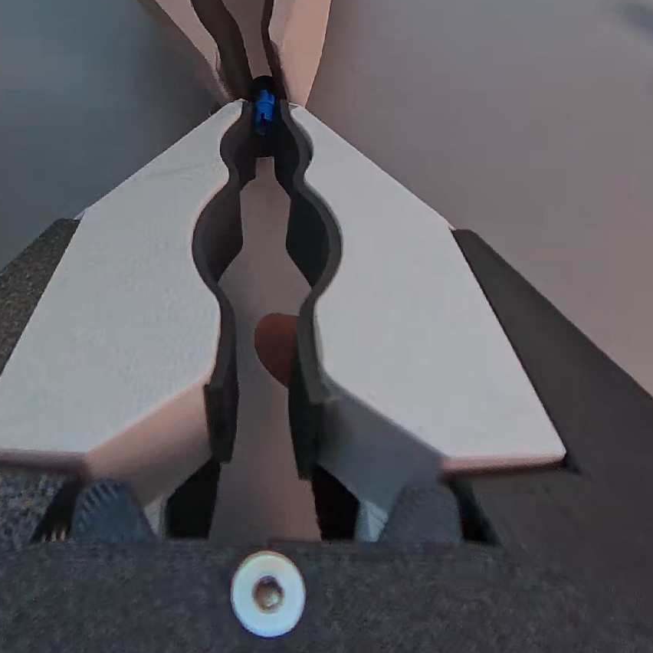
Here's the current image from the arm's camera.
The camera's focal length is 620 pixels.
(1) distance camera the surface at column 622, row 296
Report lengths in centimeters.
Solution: 17.3 centimeters
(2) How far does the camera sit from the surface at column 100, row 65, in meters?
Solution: 0.170 meters
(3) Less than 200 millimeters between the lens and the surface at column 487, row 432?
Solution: Yes
